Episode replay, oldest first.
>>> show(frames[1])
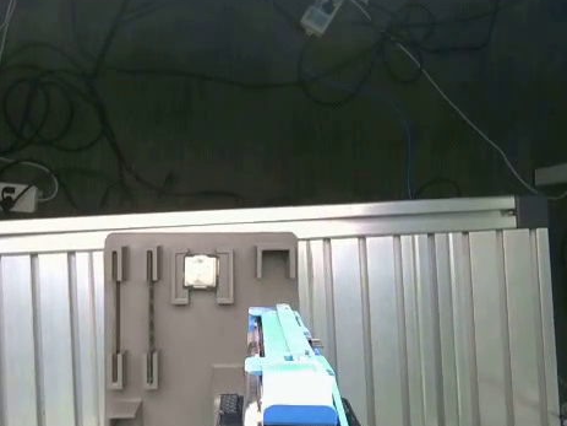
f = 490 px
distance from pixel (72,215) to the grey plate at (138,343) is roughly 0.923 metres
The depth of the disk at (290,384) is 0.115 metres.
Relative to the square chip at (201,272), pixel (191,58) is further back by 0.871 metres.
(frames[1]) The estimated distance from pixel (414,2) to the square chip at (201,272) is 1.269 metres.
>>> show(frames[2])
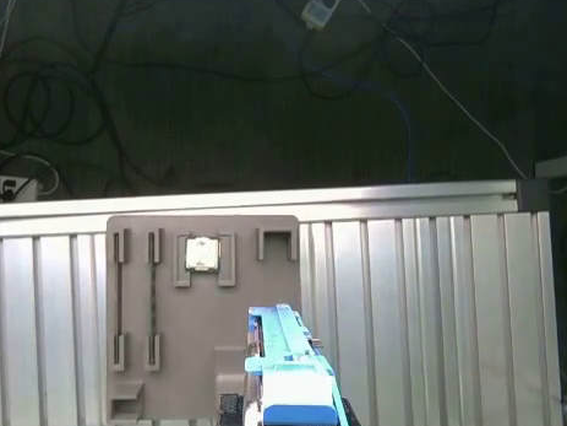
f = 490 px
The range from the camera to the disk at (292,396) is 0.119 metres.
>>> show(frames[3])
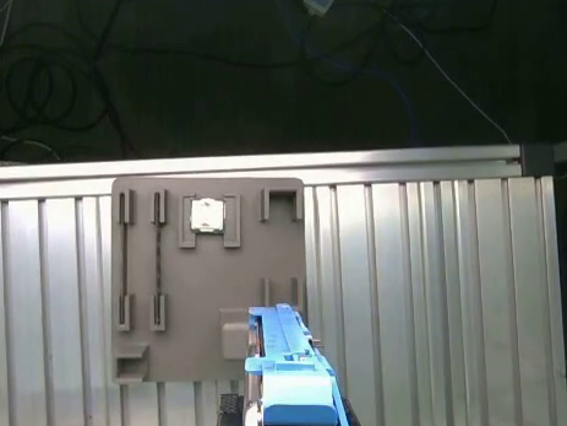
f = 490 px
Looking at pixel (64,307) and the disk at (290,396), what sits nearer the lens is the disk at (290,396).
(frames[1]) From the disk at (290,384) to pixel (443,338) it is 0.480 metres.
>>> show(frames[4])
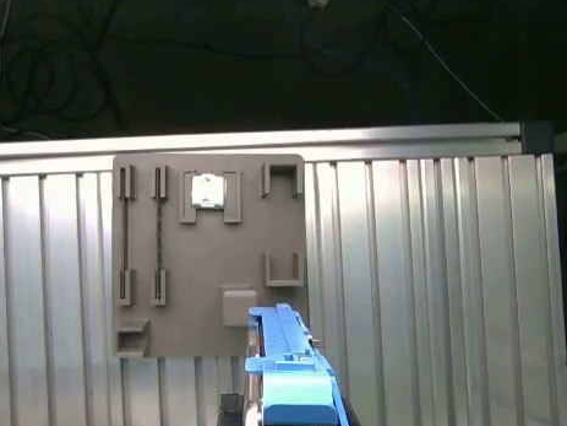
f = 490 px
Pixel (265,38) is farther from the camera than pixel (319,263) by 0.864 metres.
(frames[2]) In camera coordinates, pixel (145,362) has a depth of 0.488 metres.
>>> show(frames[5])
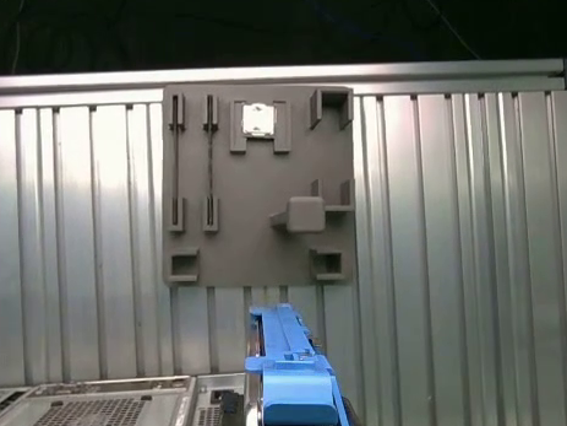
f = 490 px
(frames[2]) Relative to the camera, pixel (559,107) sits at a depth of 1.494 metres.
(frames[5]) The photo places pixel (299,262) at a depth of 0.527 metres.
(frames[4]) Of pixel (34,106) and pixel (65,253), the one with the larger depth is pixel (34,106).
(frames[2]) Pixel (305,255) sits 0.539 metres from the camera.
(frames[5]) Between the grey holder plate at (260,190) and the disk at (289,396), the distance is 0.415 metres.
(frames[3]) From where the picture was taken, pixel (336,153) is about 0.549 metres away.
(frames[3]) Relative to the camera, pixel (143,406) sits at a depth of 0.507 metres.
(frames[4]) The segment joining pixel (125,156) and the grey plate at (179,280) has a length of 0.145 metres.
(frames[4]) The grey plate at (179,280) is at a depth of 0.512 metres.
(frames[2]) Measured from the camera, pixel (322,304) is 0.536 metres away.
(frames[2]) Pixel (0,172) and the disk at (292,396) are 1.423 metres apart.
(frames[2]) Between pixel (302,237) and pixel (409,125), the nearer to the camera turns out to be pixel (302,237).
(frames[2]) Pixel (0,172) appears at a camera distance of 1.293 metres.
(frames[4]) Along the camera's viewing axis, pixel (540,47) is 1.495 metres out.
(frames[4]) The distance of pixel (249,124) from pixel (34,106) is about 0.607 metres.
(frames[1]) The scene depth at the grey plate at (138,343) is 0.502 metres.
